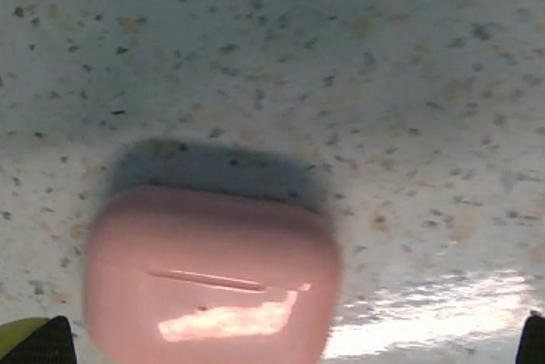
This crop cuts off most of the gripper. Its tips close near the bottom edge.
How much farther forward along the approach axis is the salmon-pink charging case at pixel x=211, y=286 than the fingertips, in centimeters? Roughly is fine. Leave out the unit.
3
